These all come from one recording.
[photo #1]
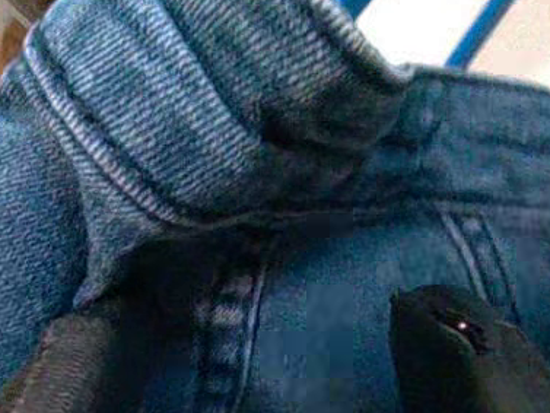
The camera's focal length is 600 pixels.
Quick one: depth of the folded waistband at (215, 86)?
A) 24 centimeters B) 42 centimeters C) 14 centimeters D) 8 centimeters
D) 8 centimeters
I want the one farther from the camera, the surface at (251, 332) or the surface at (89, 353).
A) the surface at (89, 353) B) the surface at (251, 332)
B) the surface at (251, 332)
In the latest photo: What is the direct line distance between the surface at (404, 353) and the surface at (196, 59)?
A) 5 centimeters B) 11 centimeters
A) 5 centimeters
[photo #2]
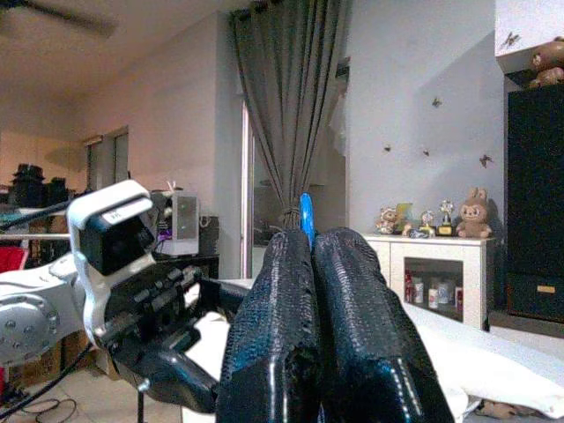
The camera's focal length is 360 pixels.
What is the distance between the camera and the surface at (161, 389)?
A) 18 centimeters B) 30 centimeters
A) 18 centimeters
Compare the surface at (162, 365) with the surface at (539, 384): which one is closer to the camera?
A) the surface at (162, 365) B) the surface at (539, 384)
A) the surface at (162, 365)
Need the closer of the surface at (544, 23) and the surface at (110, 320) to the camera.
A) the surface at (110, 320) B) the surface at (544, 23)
A) the surface at (110, 320)
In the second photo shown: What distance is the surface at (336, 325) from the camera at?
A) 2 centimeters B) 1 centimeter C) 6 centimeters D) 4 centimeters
C) 6 centimeters
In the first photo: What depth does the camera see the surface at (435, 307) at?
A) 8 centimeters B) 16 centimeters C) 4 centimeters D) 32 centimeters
A) 8 centimeters
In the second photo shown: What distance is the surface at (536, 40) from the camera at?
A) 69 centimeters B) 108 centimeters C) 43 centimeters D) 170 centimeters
B) 108 centimeters
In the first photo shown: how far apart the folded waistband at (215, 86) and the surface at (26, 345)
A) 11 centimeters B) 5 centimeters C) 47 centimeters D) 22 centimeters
B) 5 centimeters
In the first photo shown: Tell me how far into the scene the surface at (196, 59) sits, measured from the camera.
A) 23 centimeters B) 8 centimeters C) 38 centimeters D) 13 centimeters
B) 8 centimeters
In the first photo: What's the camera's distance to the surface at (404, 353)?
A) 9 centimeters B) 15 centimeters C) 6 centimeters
A) 9 centimeters
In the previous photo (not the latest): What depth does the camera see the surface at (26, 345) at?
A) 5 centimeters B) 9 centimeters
B) 9 centimeters
